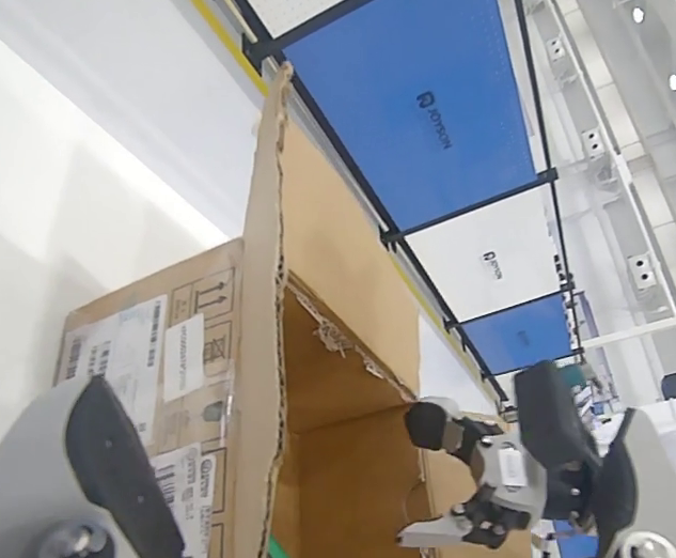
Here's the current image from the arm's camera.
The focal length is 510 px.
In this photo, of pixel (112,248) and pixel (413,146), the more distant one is pixel (413,146).
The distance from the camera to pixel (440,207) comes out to 334 centimeters.
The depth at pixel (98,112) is 150 centimeters.
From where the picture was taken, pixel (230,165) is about 205 centimeters away.
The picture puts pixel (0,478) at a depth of 8 centimeters.
